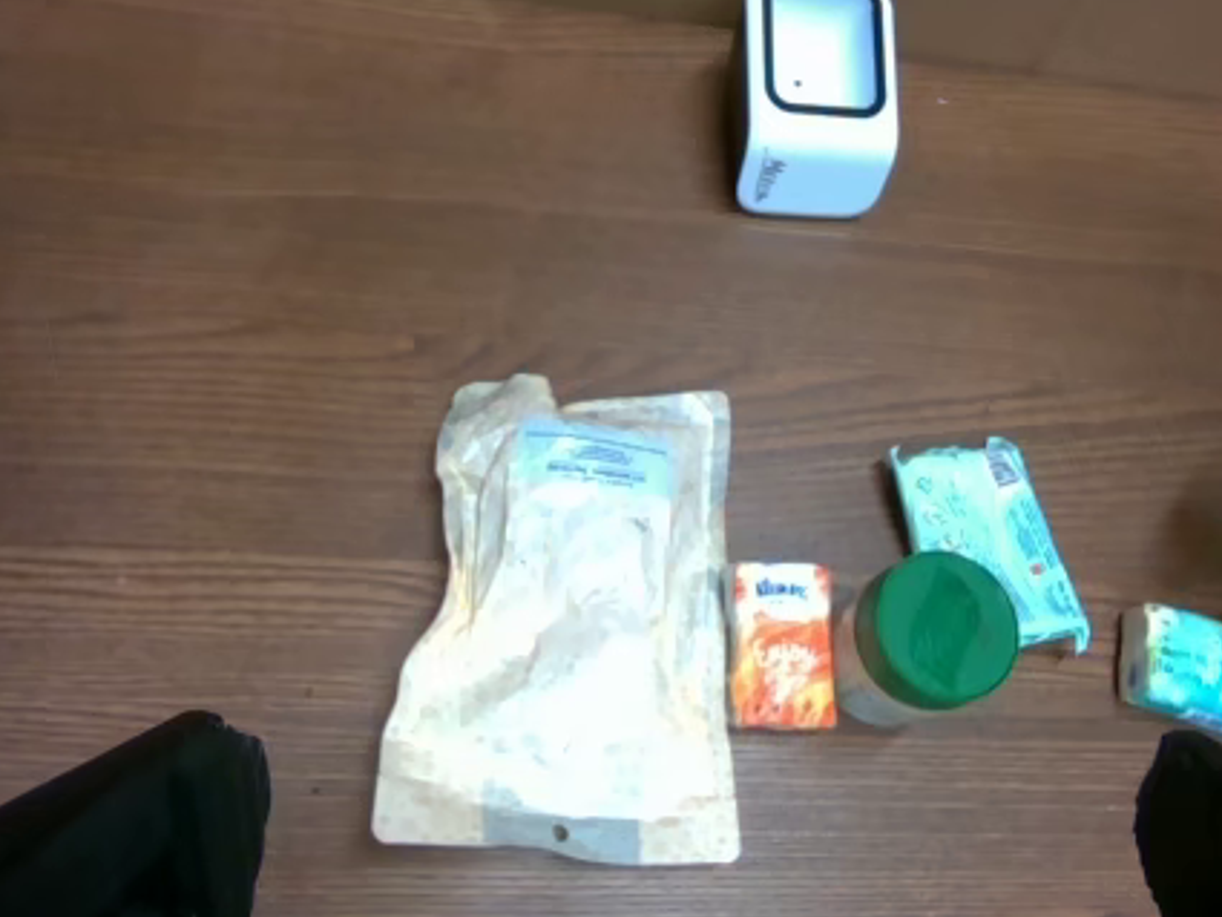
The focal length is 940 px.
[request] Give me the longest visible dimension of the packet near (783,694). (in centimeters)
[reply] about 7.5 centimeters
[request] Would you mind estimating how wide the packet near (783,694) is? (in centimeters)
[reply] about 4.6 centimeters
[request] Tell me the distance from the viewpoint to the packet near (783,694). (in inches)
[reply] about 16.8 inches
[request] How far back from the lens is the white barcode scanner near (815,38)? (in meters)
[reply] about 0.529 meters
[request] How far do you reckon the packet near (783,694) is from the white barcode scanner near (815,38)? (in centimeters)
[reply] about 36.0 centimeters
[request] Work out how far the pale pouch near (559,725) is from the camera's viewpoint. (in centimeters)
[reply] about 40.4 centimeters
